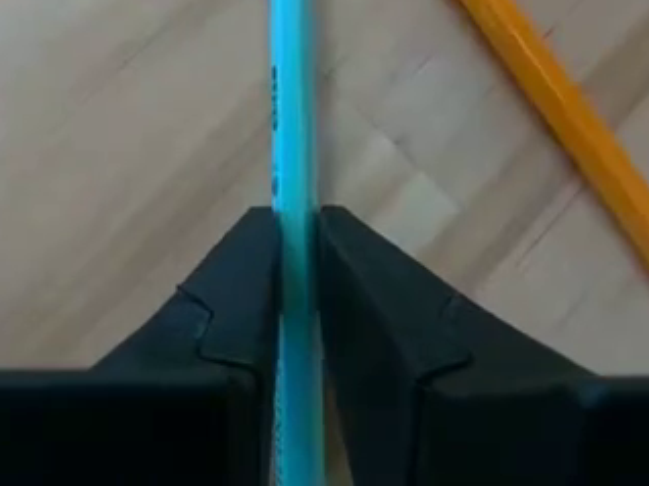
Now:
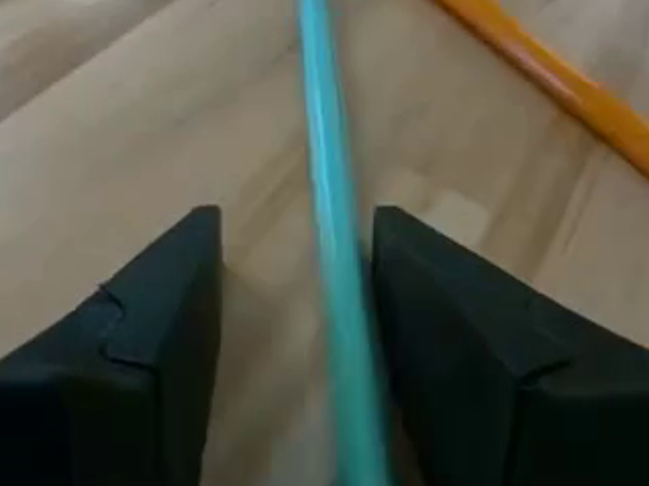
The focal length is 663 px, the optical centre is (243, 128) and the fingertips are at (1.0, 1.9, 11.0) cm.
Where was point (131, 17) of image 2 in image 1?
out of view
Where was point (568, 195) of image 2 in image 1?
[536, 213]
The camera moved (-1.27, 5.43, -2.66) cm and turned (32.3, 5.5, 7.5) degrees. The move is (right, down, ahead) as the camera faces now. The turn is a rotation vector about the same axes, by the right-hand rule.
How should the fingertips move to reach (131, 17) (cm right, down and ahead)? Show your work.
In image 1: out of view, so can't triangulate
Estimated depth ≈ 15.6 cm
Right of the camera = (x - centre x) · depth / focal length = (131 - 243) · 15.6 / 663 = -2.6 cm
Down from the camera = (y - centre y) · depth / focal length = (17 - 128) · 15.6 / 663 = -2.6 cm
From the fingertips = (right, down, depth) - fingertips = (-2.6, -2.6, 15.6) - (1.0, 1.9, 11.0) = (-3.6, -4.5, 4.6) cm
Between the fingers? no
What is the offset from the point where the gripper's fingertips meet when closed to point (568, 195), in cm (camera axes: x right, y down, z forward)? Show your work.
In image 1: (536, 213)
Lens distortion: small
Without the rotation = (536, 213) rotated by (-32.3, -5.5, -7.5) degrees = (563, 609)
Parallax in y = 609 - 195 = 414 px
Pixels from centre = 609 - 128 = 481 px
Depth = (focal length · move down - pixels from centre · move ahead) / parallax = (663 · 5.43 - 481 · (-2.66)) / 414 = (3600.09 - (-1279.46)) / 414 = 4879.55 / 414 = 11.8 cm
Right of the camera = (x - centre x) · depth / focal length = (568 - 243) · 11.8 / 663 = 5.8 cm
Down from the camera = (y - centre y) · depth / focal length = (195 - 128) · 11.8 / 663 = 1.2 cm
From the fingertips = (right, down, depth) - fingertips = (5.8, 1.2, 11.8) - (1.0, 1.9, 11.0) = (4.8, -0.7, 0.8) cm
Between the fingers? maybe
